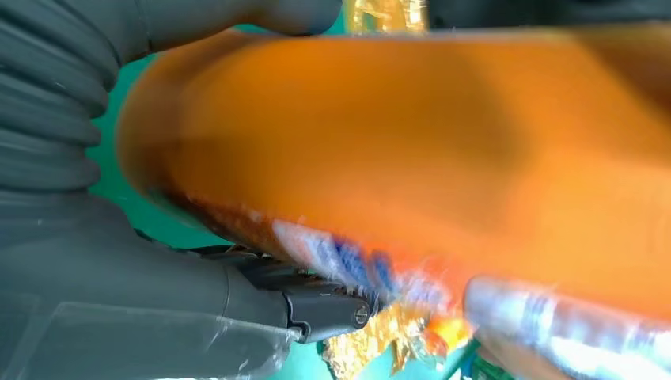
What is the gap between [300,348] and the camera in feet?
1.249

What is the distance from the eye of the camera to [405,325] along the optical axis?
50.5cm
